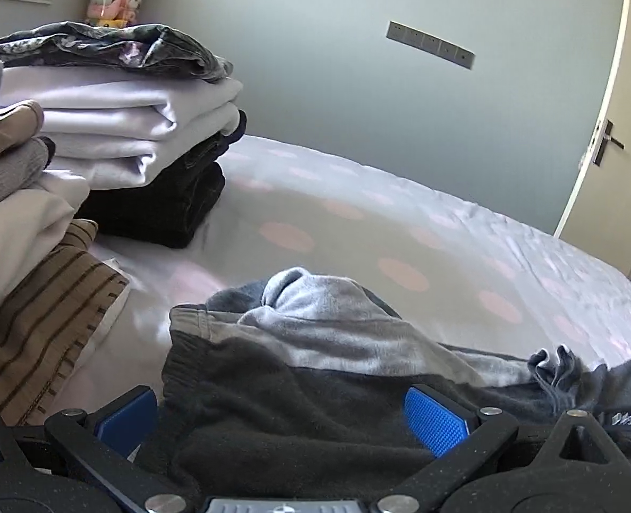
Give a pixel on the spotted bed, and its distance along the optical axis in feet. (Use unknown if it's out of view.)
column 467, row 237, 2.5 feet
